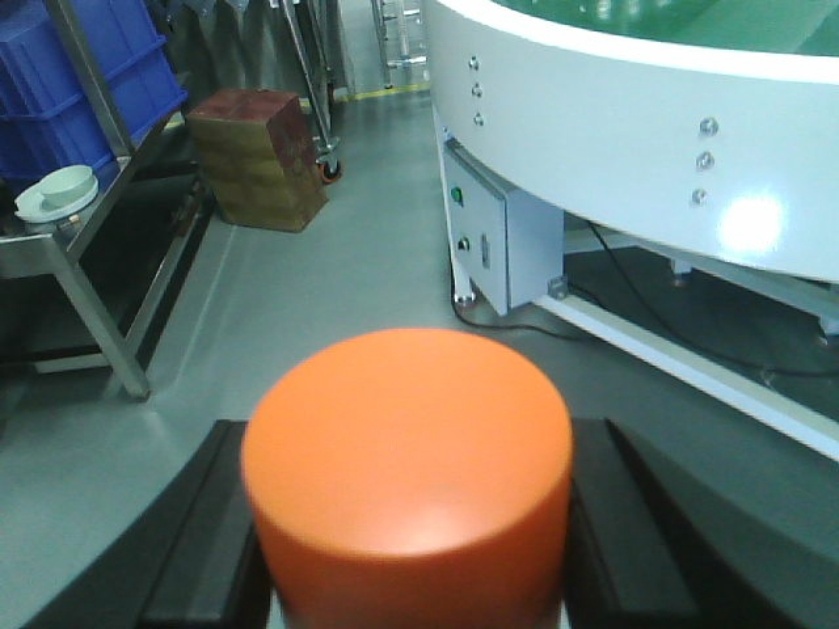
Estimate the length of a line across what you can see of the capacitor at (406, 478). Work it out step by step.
True size ≈ 4.2 cm
Edges: (244, 478), (570, 478)
Apparent size = 570 - 244 = 326 px
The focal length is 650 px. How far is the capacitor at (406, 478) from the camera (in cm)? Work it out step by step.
Distance = focal length × true size / apparent size = 650 × 4.2 / 326 = 8.4 cm
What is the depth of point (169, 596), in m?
0.074
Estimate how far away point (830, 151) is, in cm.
64.0
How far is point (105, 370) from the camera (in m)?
1.669
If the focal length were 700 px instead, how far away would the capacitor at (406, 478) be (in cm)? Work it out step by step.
Distance = focal length × true size / apparent size = 700 × 4.2 / 326 = 9.0 cm
